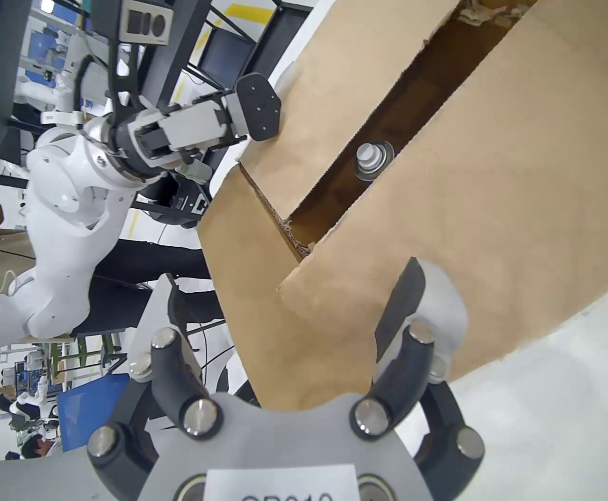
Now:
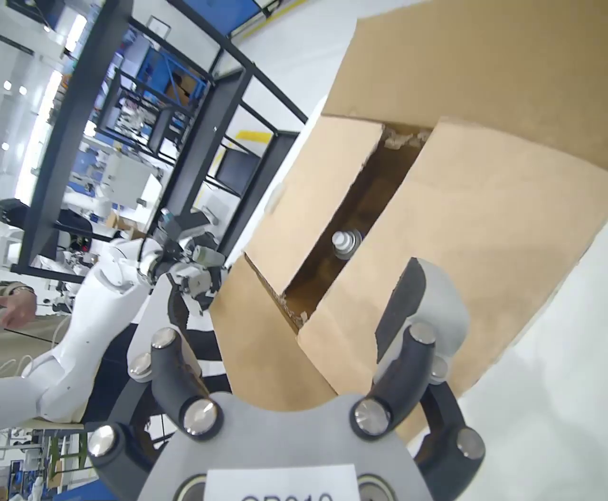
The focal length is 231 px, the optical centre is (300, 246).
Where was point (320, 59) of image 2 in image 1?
out of view
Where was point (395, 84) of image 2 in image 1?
out of view
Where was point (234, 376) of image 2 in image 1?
[230, 301]
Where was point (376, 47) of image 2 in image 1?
out of view
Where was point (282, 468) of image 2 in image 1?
on the gripper
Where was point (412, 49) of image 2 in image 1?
out of view
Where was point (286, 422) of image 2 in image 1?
on the gripper
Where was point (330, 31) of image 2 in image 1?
out of view
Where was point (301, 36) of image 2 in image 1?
out of view
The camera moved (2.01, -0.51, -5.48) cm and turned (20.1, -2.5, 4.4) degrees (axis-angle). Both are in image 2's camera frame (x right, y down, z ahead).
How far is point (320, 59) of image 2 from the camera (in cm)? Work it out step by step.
In image 1: out of view, so can't triangulate
Depth by eye ≈ 167.4 cm
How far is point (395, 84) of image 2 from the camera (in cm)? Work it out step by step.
In image 1: out of view, so can't triangulate
Depth by eye ≈ 22.7 cm
